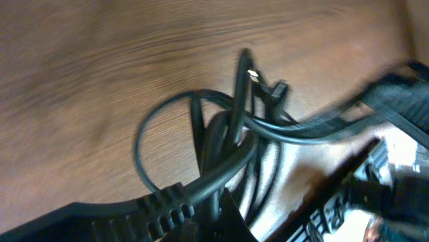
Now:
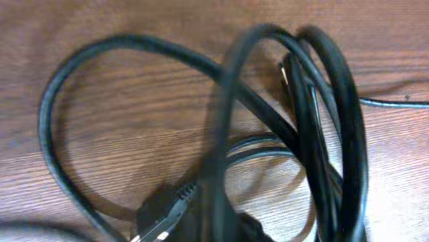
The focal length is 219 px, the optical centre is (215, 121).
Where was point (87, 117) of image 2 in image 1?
[77, 80]
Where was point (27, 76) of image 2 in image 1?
[35, 62]
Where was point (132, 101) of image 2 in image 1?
[100, 67]
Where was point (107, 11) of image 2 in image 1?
[72, 19]
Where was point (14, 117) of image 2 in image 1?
[34, 87]
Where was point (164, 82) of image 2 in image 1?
[116, 54]
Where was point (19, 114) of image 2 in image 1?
[37, 84]
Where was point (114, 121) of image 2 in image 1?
[93, 80]
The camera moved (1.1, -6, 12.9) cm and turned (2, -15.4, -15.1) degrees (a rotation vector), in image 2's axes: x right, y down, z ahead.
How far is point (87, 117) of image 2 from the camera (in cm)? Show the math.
Same point in image 1: (77, 80)
Lens distortion: small
With the camera's turn undone = (77, 80) rotated by (-2, 15.4, 15.1) degrees = (161, 69)
Parallax in x = 161 - 87 = 74 px
Pixels from centre = 161 - 215 = -54 px
Depth = (focal length · move right - pixels from centre · move ahead) / parallax = (219 · 1.1 - (-54) · 12.9) / 74 = (240.9 - (-696.6)) / 74 = 937.5 / 74 = 12.7 cm
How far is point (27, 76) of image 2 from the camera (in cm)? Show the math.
Same point in image 1: (35, 62)
Lens distortion: small
With the camera's turn undone = (35, 62) rotated by (-2, 15.4, 15.1) degrees = (134, 47)
Parallax in x = 134 - 27 = 107 px
Pixels from centre = 134 - 215 = -81 px
Depth = (focal length · move right - pixels from centre · move ahead) / parallax = (219 · 1.1 - (-81) · 12.9) / 107 = (240.9 - (-1044.9)) / 107 = 1285.8 / 107 = 12.0 cm
